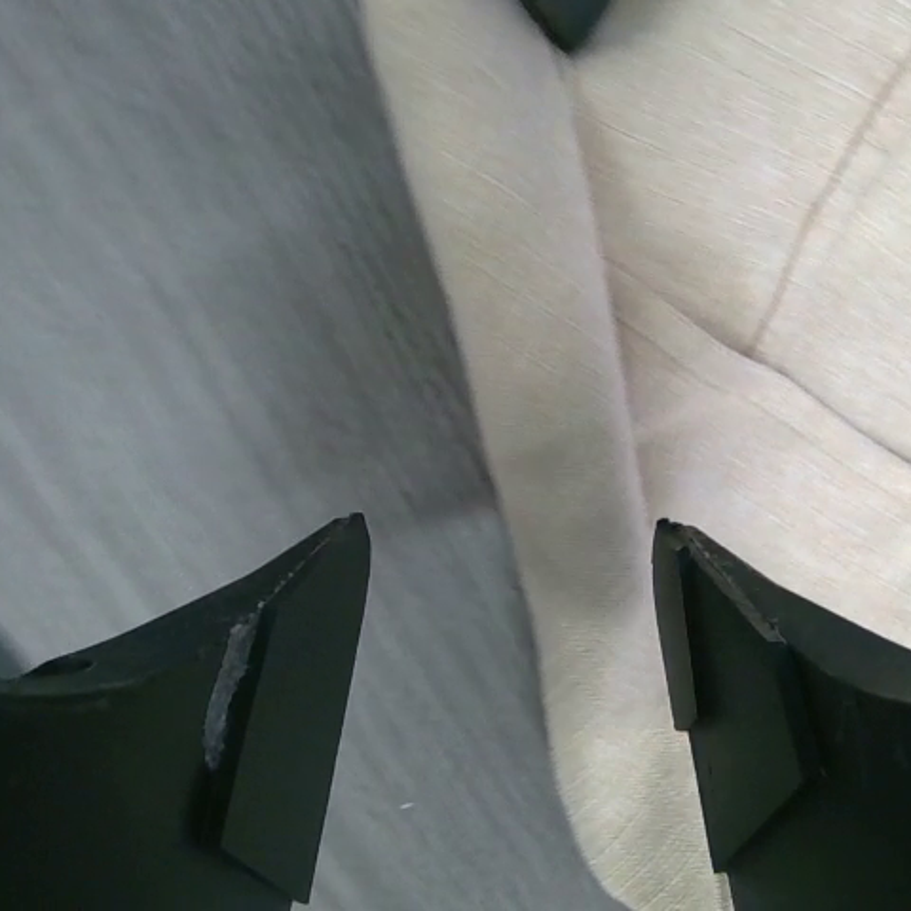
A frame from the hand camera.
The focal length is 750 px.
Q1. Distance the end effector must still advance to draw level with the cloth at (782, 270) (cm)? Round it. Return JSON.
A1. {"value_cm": 8}

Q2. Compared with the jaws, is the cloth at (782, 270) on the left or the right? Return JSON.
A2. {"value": "right"}

